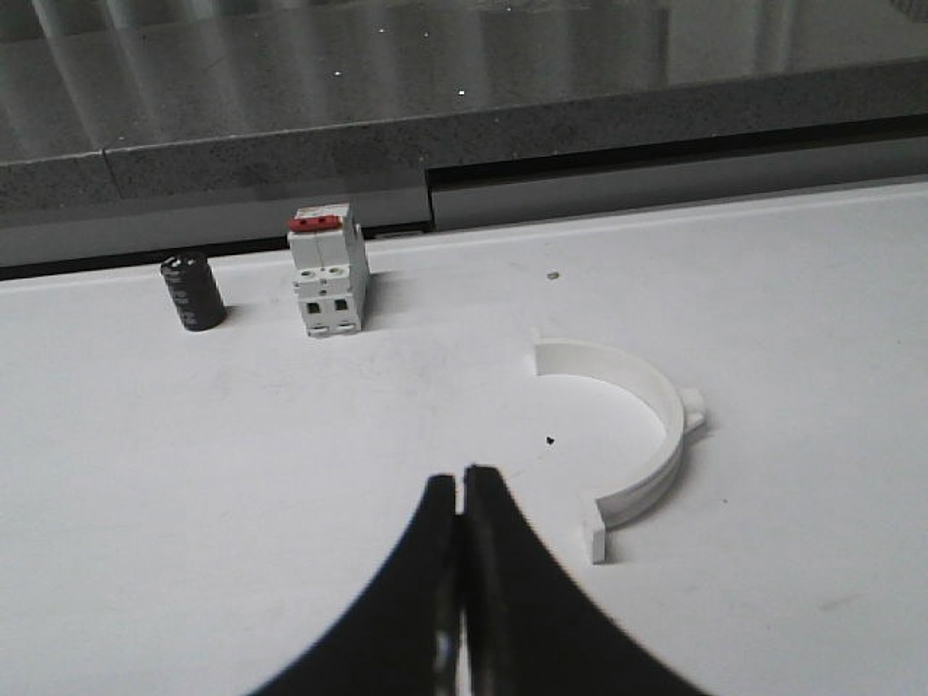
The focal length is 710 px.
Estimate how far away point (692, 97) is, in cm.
50.3
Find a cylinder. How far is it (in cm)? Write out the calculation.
Location: (189, 276)
Edges: (179, 253), (208, 327)
Size in pixels = sqrt((208 - 179)**2 + (327 - 253)**2) = 79 px
Physical size ~ 5.3 cm
Distance from the camera = focal length * physical size / size in pixels = 710 * 5.3 / 79 = 47.6 cm
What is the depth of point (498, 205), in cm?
57.0
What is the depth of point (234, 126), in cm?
53.8
